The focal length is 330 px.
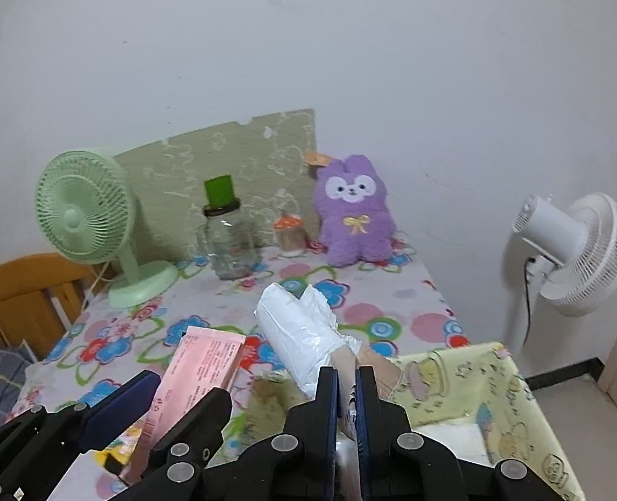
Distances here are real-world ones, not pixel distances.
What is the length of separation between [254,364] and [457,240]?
1.859ft

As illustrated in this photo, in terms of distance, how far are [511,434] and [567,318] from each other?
97.7 cm

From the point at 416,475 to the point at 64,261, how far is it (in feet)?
3.074

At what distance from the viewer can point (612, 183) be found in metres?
0.636

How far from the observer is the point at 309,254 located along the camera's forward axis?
0.658 m

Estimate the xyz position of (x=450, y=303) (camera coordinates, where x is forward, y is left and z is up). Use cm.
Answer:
(79.9, -36.9, -13.3)

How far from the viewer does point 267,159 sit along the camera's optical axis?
2.196ft

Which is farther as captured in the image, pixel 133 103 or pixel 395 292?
pixel 133 103

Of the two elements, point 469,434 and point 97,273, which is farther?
point 97,273

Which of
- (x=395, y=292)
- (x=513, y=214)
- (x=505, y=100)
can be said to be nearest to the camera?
(x=395, y=292)

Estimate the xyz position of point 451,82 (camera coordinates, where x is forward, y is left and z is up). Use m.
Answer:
(0.590, -0.287, 0.367)

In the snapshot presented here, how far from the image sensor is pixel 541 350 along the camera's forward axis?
898 mm

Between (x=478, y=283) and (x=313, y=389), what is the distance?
2.563 feet

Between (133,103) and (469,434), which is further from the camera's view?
(133,103)

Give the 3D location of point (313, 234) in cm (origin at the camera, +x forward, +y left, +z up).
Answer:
(73.0, -1.0, 3.5)

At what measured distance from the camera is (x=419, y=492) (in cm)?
5.5

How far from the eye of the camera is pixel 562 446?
0.734 meters

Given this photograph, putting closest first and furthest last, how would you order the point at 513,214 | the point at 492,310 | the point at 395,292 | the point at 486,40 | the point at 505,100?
the point at 395,292, the point at 486,40, the point at 505,100, the point at 513,214, the point at 492,310

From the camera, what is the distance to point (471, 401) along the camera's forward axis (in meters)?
0.233

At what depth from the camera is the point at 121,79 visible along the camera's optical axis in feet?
1.917

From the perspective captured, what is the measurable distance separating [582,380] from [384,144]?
125.6 centimetres

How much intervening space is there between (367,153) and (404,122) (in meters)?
0.103

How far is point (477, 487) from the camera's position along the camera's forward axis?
5.3cm
